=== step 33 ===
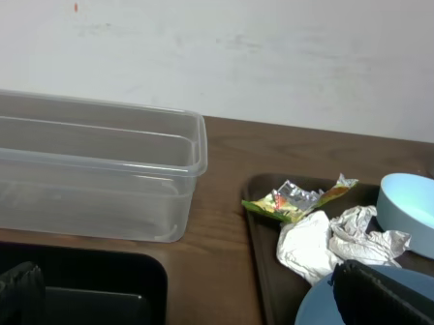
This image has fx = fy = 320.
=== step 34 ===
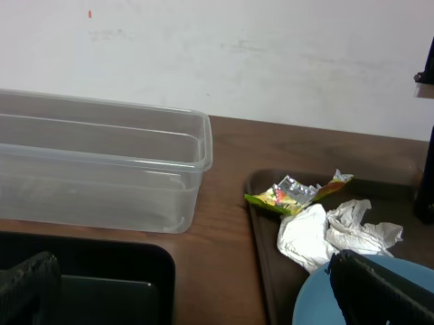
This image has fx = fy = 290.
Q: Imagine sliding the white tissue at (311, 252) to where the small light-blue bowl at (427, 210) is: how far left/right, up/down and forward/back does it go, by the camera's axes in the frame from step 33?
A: right: 7.4 in / up: 1.1 in / forward: 3.7 in
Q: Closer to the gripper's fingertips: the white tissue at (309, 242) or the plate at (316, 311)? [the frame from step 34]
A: the plate
